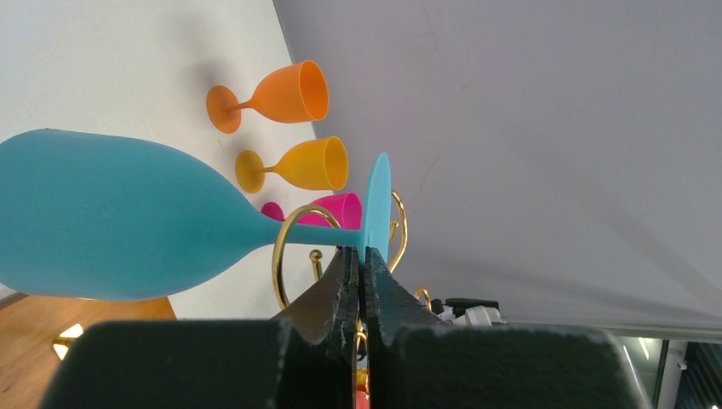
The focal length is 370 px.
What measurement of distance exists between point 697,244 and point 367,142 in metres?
0.759

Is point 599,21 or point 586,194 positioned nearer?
point 599,21

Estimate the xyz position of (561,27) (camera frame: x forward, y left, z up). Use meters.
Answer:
(0.676, -0.362, 0.333)

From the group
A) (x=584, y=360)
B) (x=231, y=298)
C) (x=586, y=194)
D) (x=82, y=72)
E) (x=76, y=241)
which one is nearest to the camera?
(x=584, y=360)

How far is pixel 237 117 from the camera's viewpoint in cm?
61.2

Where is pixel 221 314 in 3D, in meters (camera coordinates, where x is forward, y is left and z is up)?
(0.556, 0.218, -0.161)

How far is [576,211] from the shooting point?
832 mm

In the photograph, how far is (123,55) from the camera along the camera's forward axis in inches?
17.25

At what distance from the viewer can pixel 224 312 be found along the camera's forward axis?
1.840 feet

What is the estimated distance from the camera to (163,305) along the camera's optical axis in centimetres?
44.4

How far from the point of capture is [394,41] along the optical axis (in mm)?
767

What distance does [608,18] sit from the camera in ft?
2.131

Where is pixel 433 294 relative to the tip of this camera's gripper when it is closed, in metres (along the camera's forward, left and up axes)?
(0.922, -0.198, -0.231)

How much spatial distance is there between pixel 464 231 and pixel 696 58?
1.805 feet

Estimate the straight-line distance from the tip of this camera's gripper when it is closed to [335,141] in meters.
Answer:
0.453

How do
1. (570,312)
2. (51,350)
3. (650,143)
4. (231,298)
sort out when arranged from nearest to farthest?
(51,350) < (231,298) < (650,143) < (570,312)

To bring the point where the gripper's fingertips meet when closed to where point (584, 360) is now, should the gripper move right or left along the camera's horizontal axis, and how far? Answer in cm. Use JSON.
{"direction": "right", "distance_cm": 2.0}

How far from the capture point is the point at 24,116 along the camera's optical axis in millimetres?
344

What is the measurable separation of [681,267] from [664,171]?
0.250 meters

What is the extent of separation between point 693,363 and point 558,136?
3805 millimetres

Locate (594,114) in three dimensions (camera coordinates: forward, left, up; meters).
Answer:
(0.727, -0.454, 0.185)

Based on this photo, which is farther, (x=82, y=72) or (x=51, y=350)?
(x=82, y=72)

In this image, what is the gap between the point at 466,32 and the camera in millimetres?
723

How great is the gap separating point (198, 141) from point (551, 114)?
0.666 meters

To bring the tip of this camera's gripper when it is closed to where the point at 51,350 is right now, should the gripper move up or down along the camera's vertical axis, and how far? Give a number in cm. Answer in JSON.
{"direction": "down", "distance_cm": 11.2}

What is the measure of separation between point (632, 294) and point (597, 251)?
0.495 feet

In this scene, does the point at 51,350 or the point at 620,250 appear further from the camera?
the point at 620,250
